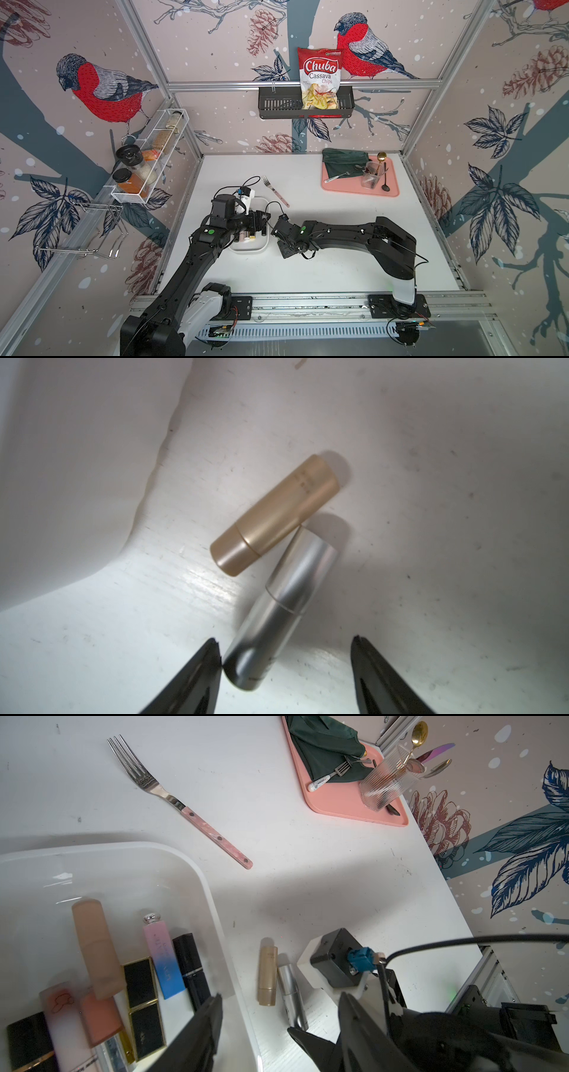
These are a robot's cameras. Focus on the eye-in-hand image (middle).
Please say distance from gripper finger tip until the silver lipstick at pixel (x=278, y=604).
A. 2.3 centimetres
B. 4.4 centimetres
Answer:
A.
